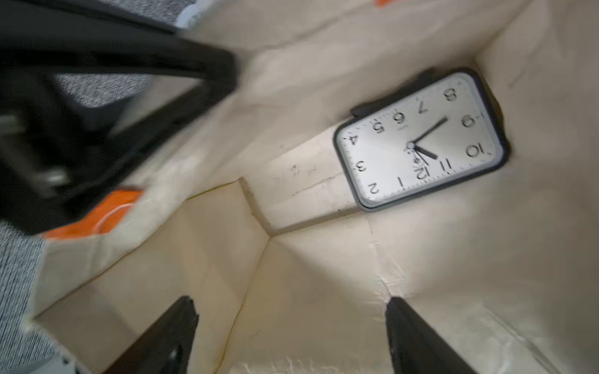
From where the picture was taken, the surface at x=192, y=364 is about 21cm away.
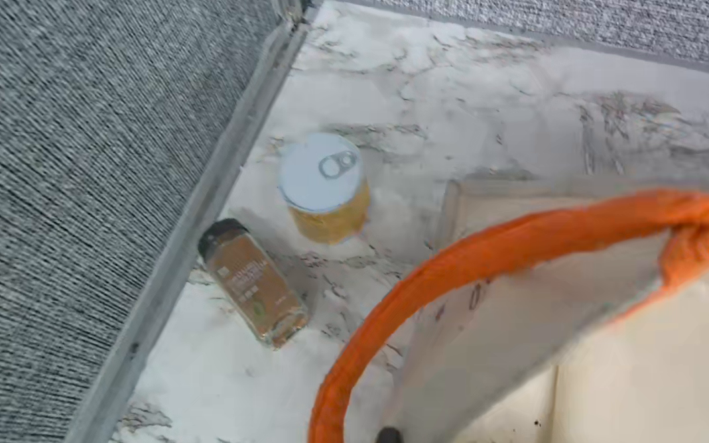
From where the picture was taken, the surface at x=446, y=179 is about 44cm away.
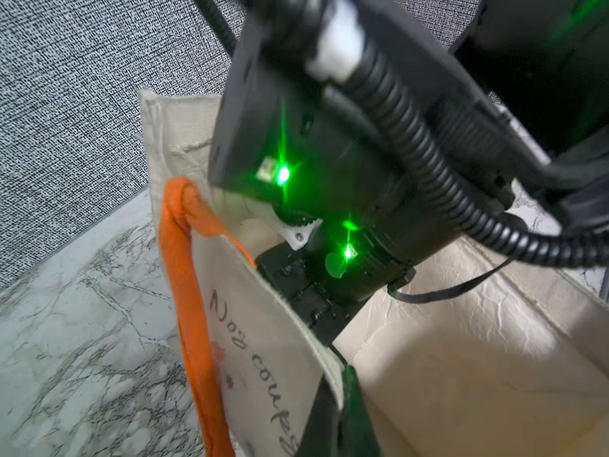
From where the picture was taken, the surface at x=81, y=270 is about 45cm away.
